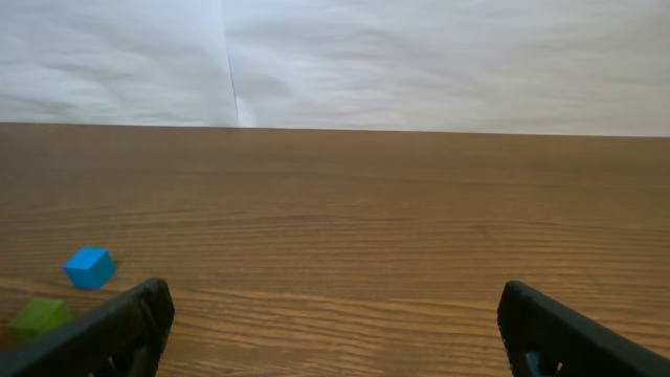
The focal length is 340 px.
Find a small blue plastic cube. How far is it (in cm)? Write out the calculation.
Location: (89, 268)
Edges: (78, 253), (104, 283)
Apparent size = √((104 − 78)² + (283 − 253)²) = 40 px
Real size ≈ 3.7 cm
Depth = focal length × real size / apparent size = 340 × 3.7 / 40 = 31.4 cm
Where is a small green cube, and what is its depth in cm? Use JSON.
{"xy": [45, 313], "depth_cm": 26.4}
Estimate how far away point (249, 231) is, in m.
0.394
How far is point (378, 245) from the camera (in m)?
0.373
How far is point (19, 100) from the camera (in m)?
0.659
